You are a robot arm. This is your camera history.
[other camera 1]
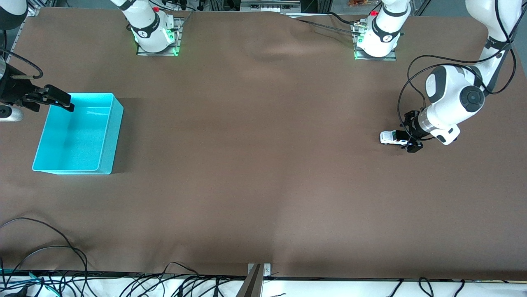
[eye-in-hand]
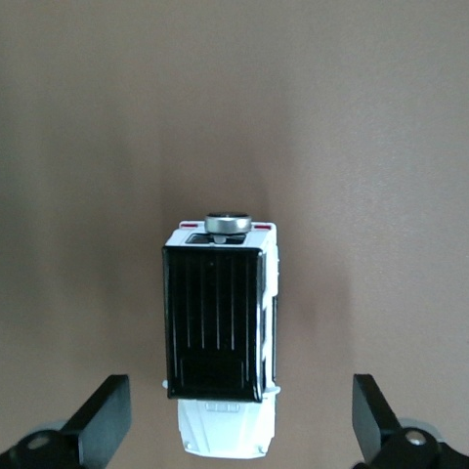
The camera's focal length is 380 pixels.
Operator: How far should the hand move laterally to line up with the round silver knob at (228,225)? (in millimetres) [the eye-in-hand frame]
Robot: Left: 6mm.
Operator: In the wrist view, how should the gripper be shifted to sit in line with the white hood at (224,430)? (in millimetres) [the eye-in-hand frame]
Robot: Left: 9mm, down: 26mm.
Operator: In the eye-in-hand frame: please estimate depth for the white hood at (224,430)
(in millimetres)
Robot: ~172mm.
